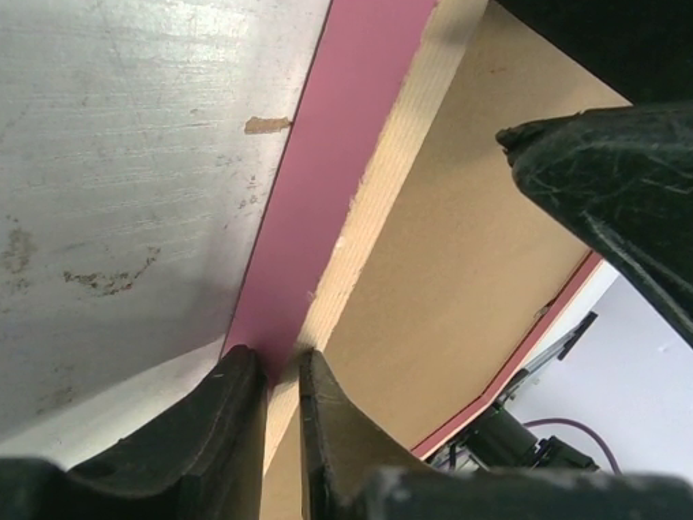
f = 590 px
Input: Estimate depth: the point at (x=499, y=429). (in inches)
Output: 24.6in
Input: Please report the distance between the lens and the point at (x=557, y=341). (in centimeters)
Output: 77.7cm
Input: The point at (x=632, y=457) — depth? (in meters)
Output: 0.868m
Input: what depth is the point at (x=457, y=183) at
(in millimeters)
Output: 178mm
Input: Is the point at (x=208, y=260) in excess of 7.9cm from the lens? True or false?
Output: True
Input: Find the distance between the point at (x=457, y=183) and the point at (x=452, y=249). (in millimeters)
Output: 38mm
